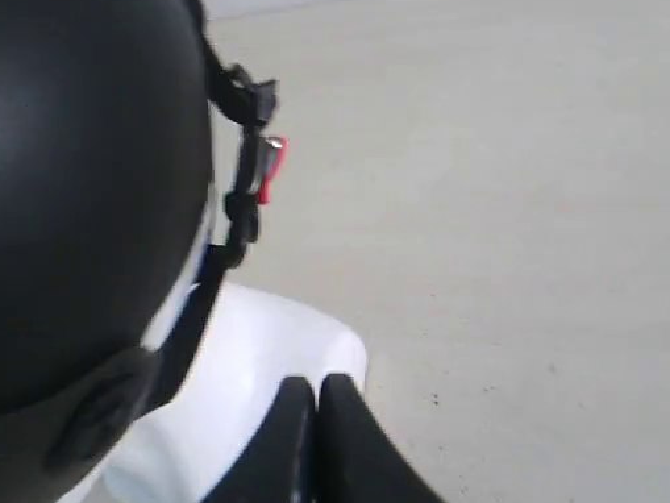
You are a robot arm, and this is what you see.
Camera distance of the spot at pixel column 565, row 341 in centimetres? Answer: Roughly 39.9 centimetres.
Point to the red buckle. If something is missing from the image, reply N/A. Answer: column 271, row 169
